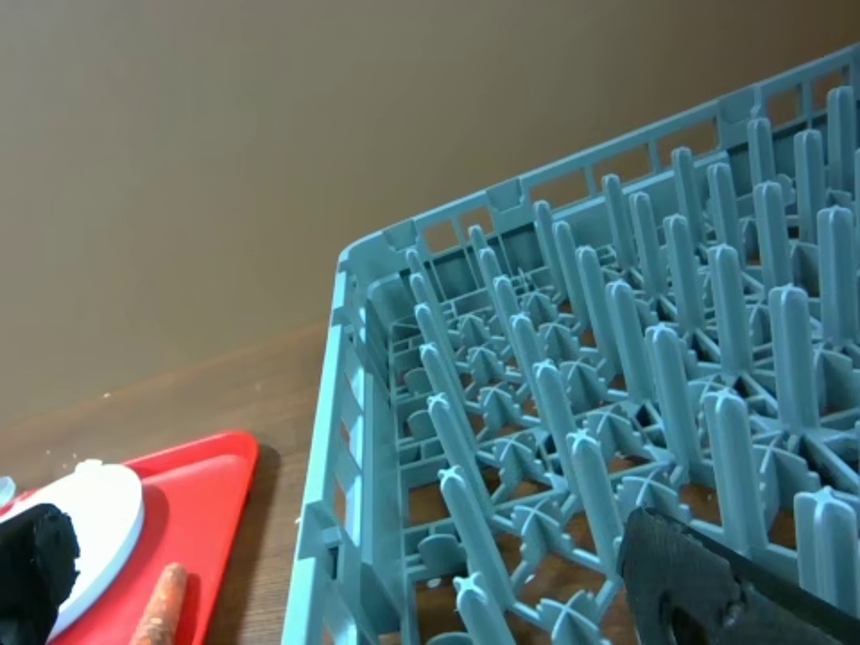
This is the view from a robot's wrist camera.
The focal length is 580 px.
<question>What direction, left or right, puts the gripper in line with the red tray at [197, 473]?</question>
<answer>left</answer>
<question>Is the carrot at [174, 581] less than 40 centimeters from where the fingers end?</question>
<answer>yes</answer>
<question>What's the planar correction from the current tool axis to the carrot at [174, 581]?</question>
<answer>10.7 centimeters to the left, then 22.6 centimeters down</answer>
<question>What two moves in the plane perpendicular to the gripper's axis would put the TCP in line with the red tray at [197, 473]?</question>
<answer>12.5 centimeters to the left, then 24.5 centimeters down</answer>
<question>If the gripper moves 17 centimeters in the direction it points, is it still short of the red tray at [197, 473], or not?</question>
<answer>yes</answer>
